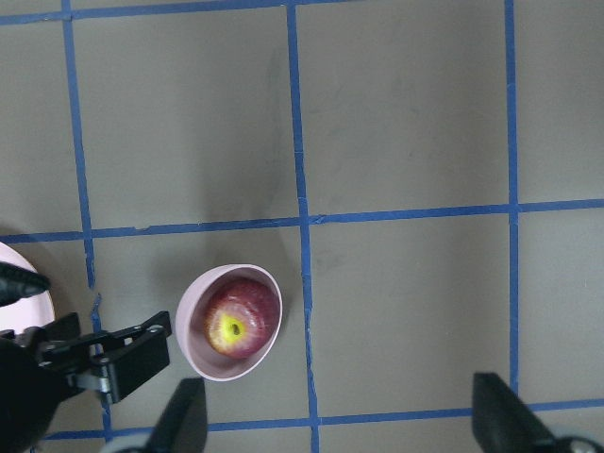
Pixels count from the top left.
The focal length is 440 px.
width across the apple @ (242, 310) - 3.4 inches.
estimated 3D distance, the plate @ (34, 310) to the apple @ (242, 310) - 9.6 inches.
